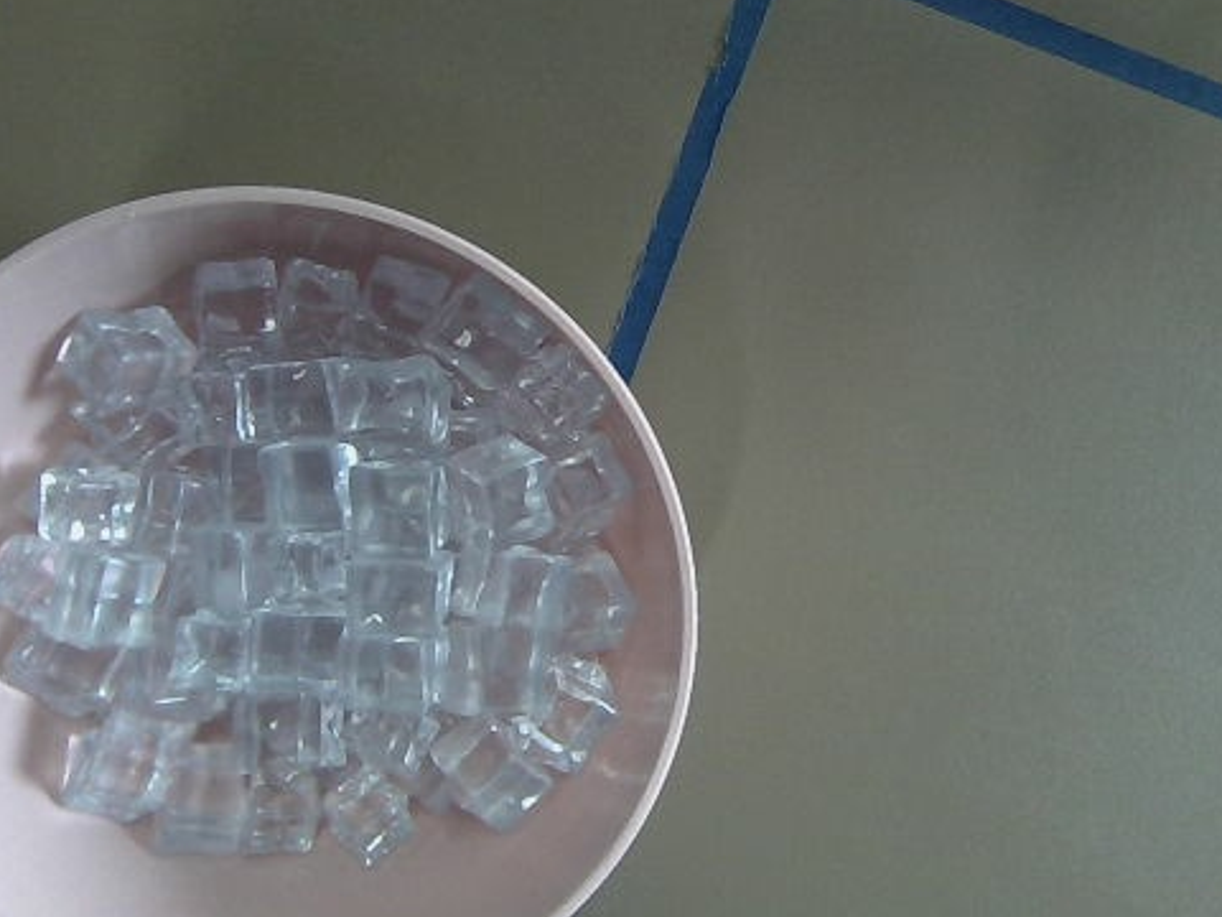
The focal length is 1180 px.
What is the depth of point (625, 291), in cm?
36.7
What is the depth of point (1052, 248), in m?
0.368
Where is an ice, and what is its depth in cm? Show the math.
Position in the image: (497, 785)
Opposite edges: (452, 729), (523, 813)
Size in pixels = √((523 − 452)² + (813 − 729)²) = 110 px
Real size ≈ 3.1 cm
Depth = focal length × real size / size in pixels = 1180 × 3.1 / 110 = 33.3 cm
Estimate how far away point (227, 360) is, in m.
0.311
